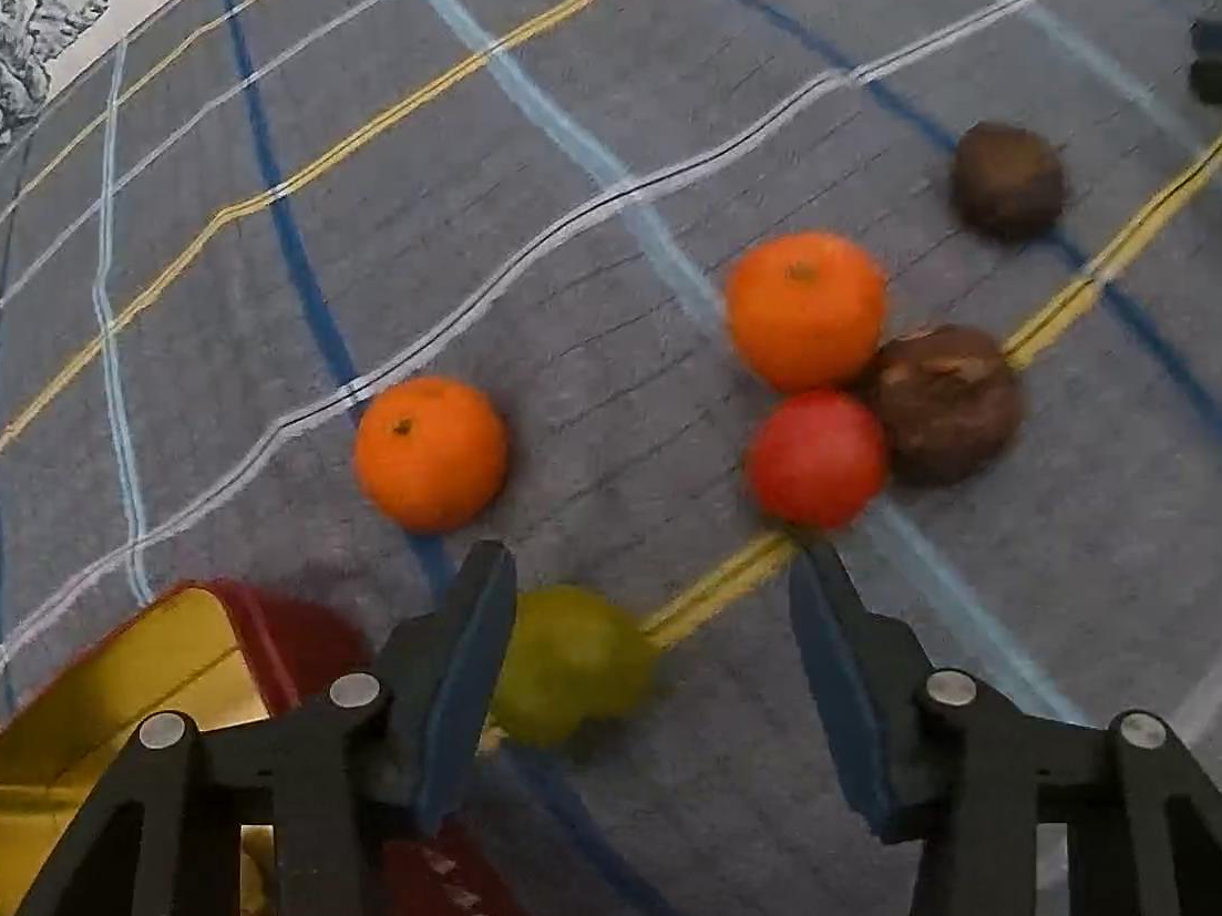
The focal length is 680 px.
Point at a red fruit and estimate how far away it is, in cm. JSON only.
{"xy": [815, 463], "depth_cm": 14.1}
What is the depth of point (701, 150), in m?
0.213
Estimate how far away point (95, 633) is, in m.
0.168
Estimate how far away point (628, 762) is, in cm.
14.2
